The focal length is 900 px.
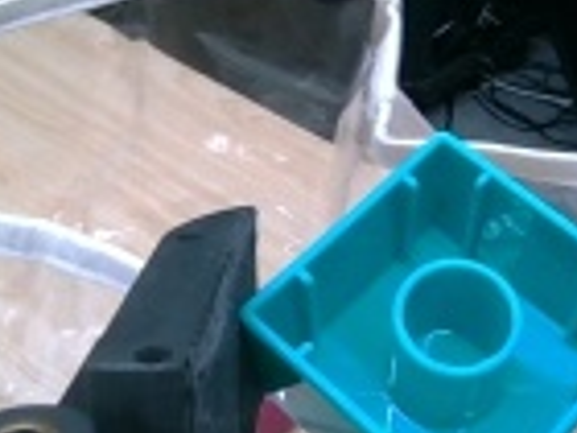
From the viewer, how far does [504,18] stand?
6.770 ft

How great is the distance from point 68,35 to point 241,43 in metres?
0.064

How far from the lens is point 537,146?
1.883 metres

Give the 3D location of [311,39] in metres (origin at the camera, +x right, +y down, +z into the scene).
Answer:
(0.010, -0.068, 0.342)

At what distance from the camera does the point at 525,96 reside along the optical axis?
2052 mm

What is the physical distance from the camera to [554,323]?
0.096 metres

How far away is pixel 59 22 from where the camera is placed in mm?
303

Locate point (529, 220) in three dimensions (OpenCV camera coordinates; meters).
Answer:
(0.026, 0.000, 0.093)

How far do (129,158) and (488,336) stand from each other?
0.911 ft

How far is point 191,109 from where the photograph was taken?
1.164ft

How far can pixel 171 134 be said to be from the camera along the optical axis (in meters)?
0.359

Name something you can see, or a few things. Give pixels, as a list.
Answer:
- teal brick (451, 340)
- clear plastic bag (14, 212)

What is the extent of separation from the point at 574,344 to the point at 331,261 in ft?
0.092

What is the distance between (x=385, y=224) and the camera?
0.097 metres
